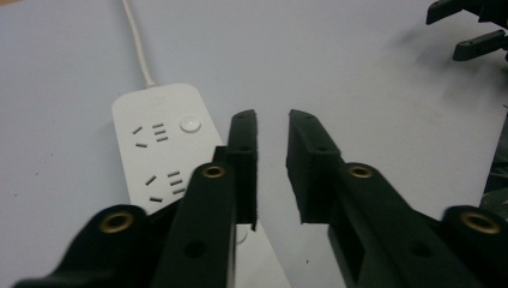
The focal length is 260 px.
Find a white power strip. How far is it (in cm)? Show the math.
Location: (168, 137)
Endpoints: (121, 156), (218, 136)
Size in the image = √((218 − 121)² + (156 − 136)²) = 99 px
Actual size ≈ 6.7 cm
Distance from the camera = focal length × actual size / size in the image = 260 × 6.7 / 99 = 17.6 cm
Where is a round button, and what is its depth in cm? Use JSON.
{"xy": [189, 123], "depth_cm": 19.4}
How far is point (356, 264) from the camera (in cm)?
6.6
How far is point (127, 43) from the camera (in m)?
0.291
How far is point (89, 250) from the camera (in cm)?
5.3
